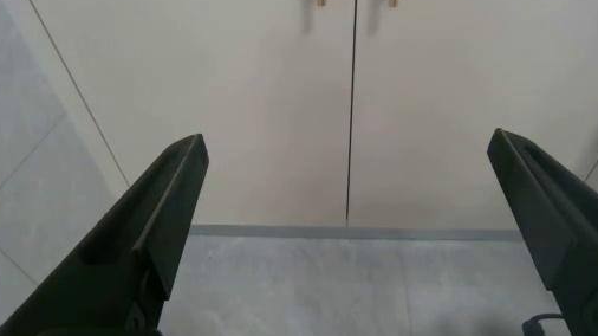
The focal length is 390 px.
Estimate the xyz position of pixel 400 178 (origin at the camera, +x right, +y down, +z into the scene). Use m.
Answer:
(0.168, 0.017, 0.629)

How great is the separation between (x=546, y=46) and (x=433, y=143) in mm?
195

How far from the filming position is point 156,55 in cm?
50.5

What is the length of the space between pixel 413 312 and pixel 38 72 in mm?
726

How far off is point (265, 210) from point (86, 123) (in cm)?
32.2

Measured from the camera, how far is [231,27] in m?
0.468

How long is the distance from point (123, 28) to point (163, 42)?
4.9 cm

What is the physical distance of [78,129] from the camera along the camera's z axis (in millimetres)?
611

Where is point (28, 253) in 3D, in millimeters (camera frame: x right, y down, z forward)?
(-360, 114, 528)

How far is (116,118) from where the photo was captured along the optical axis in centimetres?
58.9

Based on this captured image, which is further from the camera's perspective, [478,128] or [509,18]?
[478,128]

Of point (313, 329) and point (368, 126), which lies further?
point (313, 329)

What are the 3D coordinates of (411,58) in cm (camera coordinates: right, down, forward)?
(14.3, -13.8, 47.4)

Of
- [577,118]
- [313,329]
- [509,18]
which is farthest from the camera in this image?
[313,329]

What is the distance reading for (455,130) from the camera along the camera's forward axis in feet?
1.798

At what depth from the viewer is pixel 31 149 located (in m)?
0.527

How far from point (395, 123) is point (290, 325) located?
427 millimetres

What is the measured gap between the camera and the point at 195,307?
0.756 metres

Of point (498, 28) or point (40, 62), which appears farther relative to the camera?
point (40, 62)

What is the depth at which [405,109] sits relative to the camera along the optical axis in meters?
0.531

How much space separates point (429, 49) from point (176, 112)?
1.192 ft

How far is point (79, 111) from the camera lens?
1.926 ft

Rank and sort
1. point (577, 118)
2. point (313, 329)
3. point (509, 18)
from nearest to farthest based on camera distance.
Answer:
point (509, 18) < point (577, 118) < point (313, 329)
